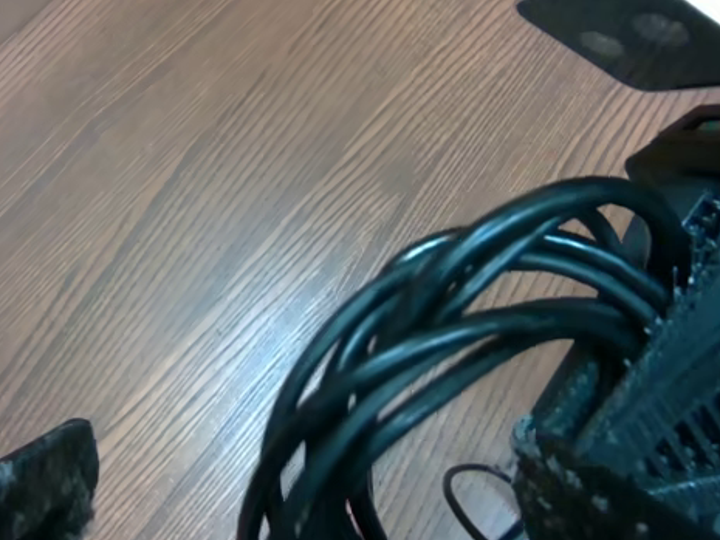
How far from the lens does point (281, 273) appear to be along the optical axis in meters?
0.425

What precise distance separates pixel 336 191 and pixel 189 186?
13.5cm

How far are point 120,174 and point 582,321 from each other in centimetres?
44.8

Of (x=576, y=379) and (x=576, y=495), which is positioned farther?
(x=576, y=379)

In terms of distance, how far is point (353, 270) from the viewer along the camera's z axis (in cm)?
42.9

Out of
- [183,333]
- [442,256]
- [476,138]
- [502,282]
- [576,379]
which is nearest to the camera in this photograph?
[442,256]

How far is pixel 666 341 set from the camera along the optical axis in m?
0.106

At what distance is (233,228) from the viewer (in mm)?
437

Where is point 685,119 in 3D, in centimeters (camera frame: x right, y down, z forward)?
(9.1, -4.2, 15.0)

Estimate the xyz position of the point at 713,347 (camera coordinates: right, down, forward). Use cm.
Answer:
(6.6, 1.4, 9.9)

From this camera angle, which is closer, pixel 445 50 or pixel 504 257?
pixel 504 257

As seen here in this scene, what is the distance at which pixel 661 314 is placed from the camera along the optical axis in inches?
4.37

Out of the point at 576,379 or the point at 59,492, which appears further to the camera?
the point at 576,379

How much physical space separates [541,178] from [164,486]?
406 millimetres

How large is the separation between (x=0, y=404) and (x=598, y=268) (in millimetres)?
445

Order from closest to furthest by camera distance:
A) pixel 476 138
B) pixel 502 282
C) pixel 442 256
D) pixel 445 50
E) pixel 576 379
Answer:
1. pixel 442 256
2. pixel 576 379
3. pixel 502 282
4. pixel 476 138
5. pixel 445 50

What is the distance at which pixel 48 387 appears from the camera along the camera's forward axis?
383 mm

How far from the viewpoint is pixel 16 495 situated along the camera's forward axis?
0.065 m

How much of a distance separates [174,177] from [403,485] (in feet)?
1.076

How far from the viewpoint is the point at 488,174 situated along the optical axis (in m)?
0.466

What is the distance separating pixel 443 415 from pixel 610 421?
0.976ft

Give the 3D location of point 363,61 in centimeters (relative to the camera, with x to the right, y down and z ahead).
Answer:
(0.2, -20.8, 50.4)

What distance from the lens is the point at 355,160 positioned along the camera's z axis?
465 mm
